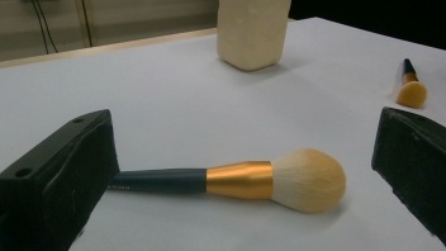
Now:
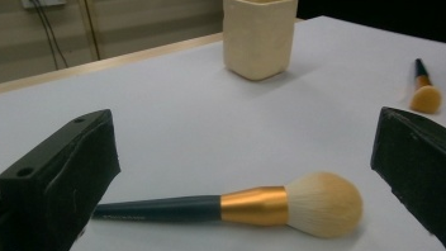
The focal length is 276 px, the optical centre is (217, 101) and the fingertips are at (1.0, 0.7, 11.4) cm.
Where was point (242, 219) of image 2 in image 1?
[227, 191]
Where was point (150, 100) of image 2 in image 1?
[142, 85]
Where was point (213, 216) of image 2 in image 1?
[198, 188]
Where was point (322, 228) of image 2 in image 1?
[305, 202]
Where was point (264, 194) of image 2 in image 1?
[250, 168]
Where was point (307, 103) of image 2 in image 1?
[297, 93]
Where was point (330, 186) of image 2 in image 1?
[314, 161]
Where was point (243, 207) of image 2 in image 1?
[229, 179]
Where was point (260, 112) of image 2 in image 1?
[251, 99]
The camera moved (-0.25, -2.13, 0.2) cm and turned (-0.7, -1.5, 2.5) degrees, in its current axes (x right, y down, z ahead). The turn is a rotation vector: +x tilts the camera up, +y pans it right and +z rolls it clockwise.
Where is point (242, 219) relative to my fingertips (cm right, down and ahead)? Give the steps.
Same point in image 1: (227, 191)
Lens distortion: small
Without the rotation = (227, 191) rotated by (0.7, 1.5, -2.5) degrees = (238, 187)
Parallax in y = 187 - 219 = -32 px
Pixels from centre = 187 - 101 = 86 px
Depth = (focal length × move down - pixels from centre × move ahead) / parallax = (276 × (-2.13) - 86 × 0.2) / (-32) = (-587.88 - 17.2) / (-32) = -605.08 / (-32) = 18.9 cm
Right of the camera = (x - centre x) × depth / focal length = (242 - 217) × 18.9 / 276 = 1.7 cm
Down from the camera = (y - centre y) × depth / focal length = (219 - 101) × 18.9 / 276 = 8.1 cm
Offset = (right, down, depth) - fingertips = (1.7, 8.1, 18.9) - (1.0, 0.7, 11.4) = (0.7, 7.4, 7.5) cm
Would closing now pinch that exact spot? no
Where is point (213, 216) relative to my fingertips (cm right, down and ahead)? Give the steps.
Same point in image 1: (198, 188)
Lens distortion: small
Without the rotation = (198, 188) rotated by (0.7, 1.5, -2.5) degrees = (209, 185)
Parallax in y = 185 - 216 = -31 px
Pixels from centre = 185 - 101 = 84 px
Depth = (focal length × move down - pixels from centre × move ahead) / parallax = (276 × (-2.13) - 84 × 0.2) / (-31) = (-587.88 - 16.8) / (-31) = -604.68 / (-31) = 19.5 cm
Right of the camera = (x - centre x) × depth / focal length = (213 - 217) × 19.5 / 276 = -0.3 cm
Down from the camera = (y - centre y) × depth / focal length = (216 - 101) × 19.5 / 276 = 8.1 cm
Offset = (right, down, depth) - fingertips = (-0.3, 8.1, 19.5) - (1.0, 0.7, 11.4) = (-1.3, 7.4, 8.1) cm
Would closing now pinch that exact spot? no
